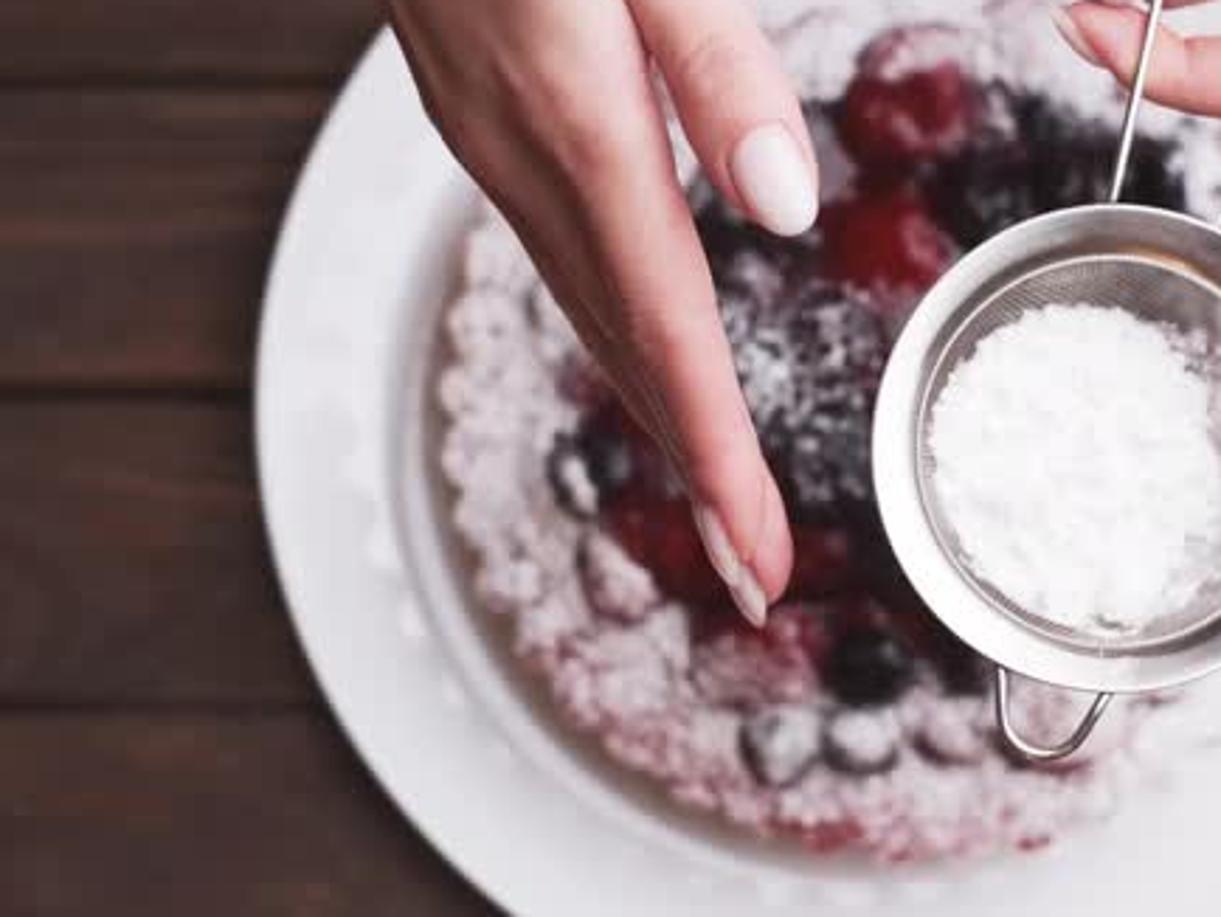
range to the berry topped cake at x=811, y=389	21 inches
